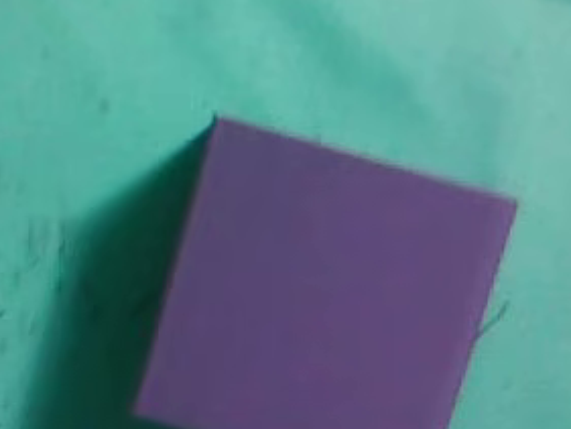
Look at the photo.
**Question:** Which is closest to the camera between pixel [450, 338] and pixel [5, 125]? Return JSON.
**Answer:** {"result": "pixel [450, 338]"}

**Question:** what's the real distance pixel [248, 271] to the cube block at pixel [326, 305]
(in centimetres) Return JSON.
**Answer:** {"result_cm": 1.5}

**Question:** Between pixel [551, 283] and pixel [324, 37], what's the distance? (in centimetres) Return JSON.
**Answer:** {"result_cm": 7.5}

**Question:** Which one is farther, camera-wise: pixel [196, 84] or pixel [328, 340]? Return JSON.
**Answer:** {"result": "pixel [196, 84]"}

